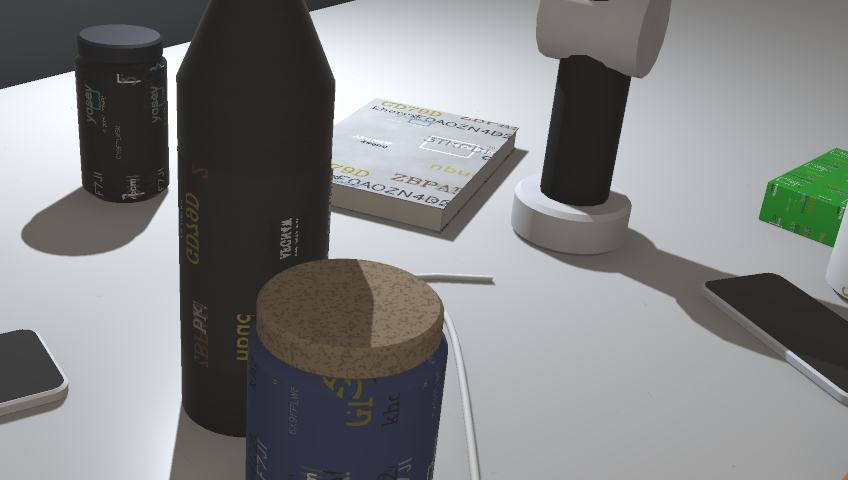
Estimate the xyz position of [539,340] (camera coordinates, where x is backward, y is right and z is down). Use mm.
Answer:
(-644, 75, 65)

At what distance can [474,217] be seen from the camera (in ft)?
2.651

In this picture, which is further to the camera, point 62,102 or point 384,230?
point 62,102

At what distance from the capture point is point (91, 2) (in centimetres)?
104.4

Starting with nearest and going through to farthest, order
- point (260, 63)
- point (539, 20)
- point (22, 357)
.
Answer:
point (260, 63) → point (22, 357) → point (539, 20)

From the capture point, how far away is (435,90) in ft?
3.631

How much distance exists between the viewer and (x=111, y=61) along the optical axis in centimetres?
71.8

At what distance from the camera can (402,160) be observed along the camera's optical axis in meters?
0.848

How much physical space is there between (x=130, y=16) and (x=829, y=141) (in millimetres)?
777

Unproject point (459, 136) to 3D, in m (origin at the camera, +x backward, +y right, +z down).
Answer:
(-0.915, 0.033, -0.096)

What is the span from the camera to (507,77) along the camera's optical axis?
1.179 meters

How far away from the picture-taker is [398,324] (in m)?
0.406

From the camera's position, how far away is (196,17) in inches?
46.75

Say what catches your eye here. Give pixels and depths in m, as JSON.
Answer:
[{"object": "book", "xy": [414, 162], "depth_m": 0.846}]

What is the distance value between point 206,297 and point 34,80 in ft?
2.041

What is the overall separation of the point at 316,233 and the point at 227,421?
0.373 feet

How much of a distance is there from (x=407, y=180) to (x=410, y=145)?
8.1 centimetres

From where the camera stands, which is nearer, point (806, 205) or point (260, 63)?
point (260, 63)
